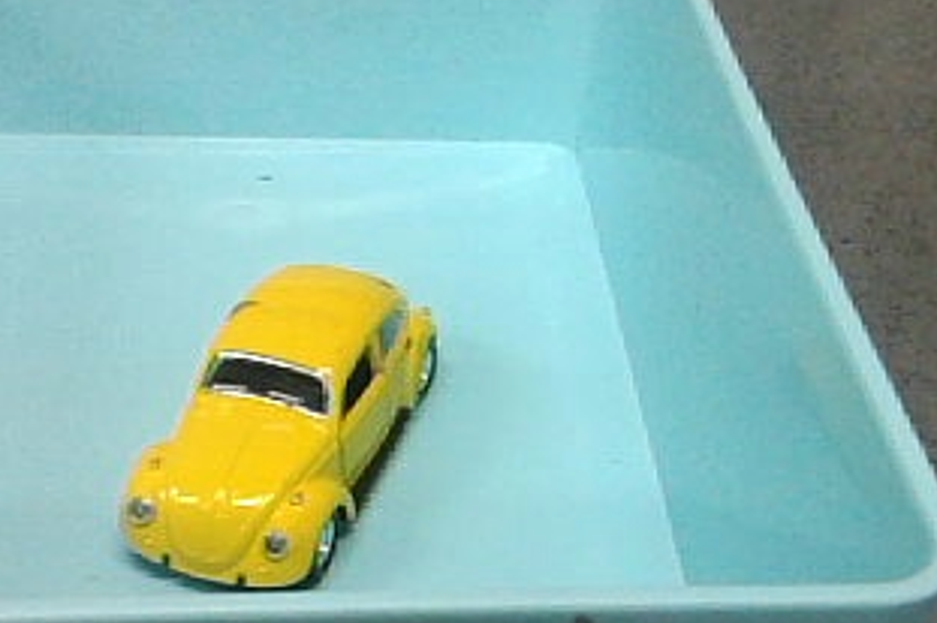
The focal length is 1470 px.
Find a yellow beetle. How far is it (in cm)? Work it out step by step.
Position in the image: (323, 356)
Opposite edges: (200, 382), (363, 473)
Span in pixels = sqrt((363 - 200)**2 + (473 - 382)**2) = 187 px
Physical span ~ 4.3 cm
Distance from the camera = focal length * physical span / span in pixels = 1470 * 4.3 / 187 = 33.8 cm
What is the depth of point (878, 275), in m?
0.45
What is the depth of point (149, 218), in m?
0.45
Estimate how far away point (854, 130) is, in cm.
52.7
